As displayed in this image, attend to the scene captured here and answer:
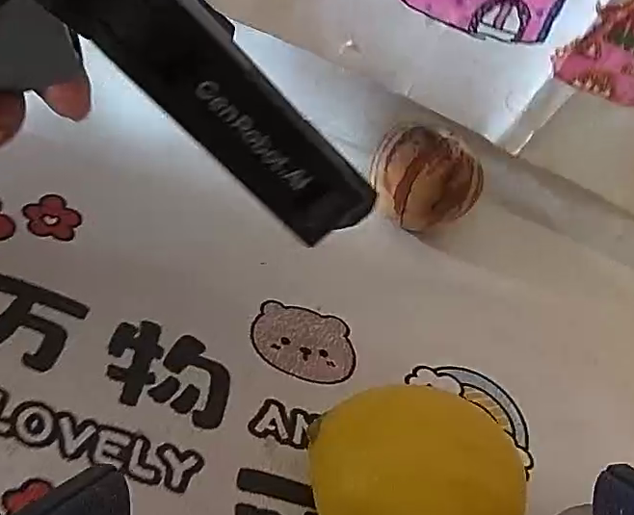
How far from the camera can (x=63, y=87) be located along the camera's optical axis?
19.1cm

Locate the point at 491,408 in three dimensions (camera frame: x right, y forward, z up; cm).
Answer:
(6.6, 26.4, -5.7)

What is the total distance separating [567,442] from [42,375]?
19.6 cm

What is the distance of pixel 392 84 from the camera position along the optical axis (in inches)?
12.32

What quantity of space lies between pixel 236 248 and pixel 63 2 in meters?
0.143

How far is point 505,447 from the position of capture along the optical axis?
18.5cm

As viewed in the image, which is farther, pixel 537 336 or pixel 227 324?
pixel 537 336

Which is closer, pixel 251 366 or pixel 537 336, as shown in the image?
pixel 251 366

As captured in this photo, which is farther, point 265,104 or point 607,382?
point 607,382

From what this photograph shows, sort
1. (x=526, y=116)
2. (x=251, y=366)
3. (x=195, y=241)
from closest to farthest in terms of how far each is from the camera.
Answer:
(x=251, y=366)
(x=195, y=241)
(x=526, y=116)

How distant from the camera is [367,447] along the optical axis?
0.182 m

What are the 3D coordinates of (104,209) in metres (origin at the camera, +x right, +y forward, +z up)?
(-0.078, 0.257, 0.018)

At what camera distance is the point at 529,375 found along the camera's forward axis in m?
0.285

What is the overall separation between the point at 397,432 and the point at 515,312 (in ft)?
0.480

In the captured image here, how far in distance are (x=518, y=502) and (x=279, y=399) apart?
0.280 feet

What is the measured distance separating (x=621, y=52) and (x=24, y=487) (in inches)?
11.22

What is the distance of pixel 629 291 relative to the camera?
0.361 metres

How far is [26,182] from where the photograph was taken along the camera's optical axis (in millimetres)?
250

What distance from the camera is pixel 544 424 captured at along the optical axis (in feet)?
0.883

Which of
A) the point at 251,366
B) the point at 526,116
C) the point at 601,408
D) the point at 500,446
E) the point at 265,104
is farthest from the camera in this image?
the point at 526,116

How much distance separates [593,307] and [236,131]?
239mm

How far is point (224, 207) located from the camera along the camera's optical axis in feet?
0.923

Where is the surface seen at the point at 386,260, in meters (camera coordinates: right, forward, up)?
(0.029, 0.300, -0.001)
